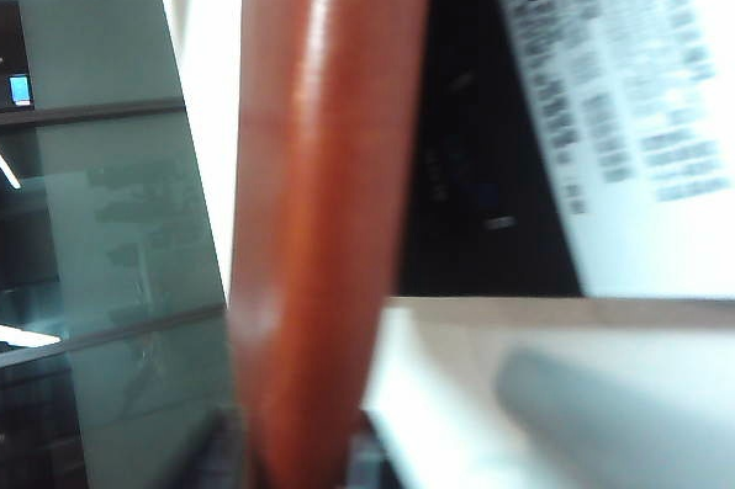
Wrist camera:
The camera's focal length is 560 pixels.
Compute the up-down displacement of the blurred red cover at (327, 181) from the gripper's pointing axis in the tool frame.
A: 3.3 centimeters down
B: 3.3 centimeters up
B

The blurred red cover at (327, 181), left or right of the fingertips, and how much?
0.5 centimeters right.

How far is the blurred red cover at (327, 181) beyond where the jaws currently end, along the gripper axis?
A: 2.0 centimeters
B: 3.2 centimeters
A

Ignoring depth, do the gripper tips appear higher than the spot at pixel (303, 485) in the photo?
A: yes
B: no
A

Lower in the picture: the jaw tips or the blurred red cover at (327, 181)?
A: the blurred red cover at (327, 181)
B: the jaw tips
B

